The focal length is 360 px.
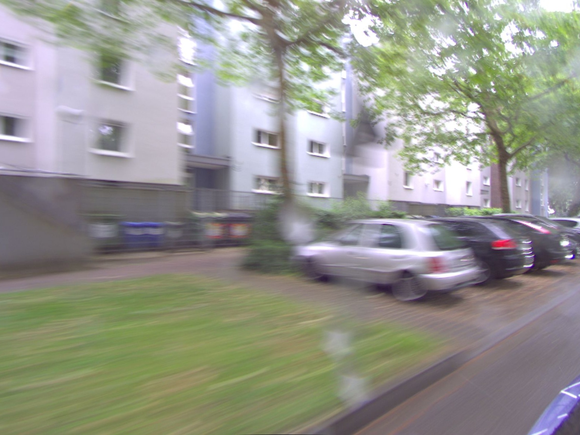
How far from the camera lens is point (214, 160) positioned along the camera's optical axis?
64.0 feet

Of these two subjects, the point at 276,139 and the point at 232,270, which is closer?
the point at 232,270

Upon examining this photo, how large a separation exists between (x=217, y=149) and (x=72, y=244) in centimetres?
1342

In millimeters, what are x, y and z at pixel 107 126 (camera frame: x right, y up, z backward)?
(-7693, 3704, -14996)

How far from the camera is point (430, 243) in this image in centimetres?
609

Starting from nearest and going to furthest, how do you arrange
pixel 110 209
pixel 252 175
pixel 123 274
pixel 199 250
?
pixel 123 274
pixel 110 209
pixel 199 250
pixel 252 175

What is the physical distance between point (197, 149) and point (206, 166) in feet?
3.63

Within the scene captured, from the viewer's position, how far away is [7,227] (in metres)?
8.06

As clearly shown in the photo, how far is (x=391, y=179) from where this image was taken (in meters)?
28.1

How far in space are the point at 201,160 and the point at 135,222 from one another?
680 centimetres

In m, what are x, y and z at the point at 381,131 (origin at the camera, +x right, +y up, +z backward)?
(0.93, 0.85, -3.69)

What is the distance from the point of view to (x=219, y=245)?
15175mm

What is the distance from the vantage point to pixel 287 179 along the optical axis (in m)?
9.17

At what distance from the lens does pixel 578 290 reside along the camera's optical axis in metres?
7.35

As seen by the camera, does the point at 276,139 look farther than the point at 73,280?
Yes

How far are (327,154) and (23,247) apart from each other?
792 inches

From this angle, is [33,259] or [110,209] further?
[110,209]

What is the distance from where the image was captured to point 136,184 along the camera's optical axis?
13.7 metres

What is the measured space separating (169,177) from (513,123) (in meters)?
17.1

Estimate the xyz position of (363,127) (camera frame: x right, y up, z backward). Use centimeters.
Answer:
(78, 92, -385)

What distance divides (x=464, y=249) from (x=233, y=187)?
15.3 meters

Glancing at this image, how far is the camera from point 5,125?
16.0m

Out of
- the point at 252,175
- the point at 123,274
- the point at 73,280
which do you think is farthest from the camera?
the point at 252,175
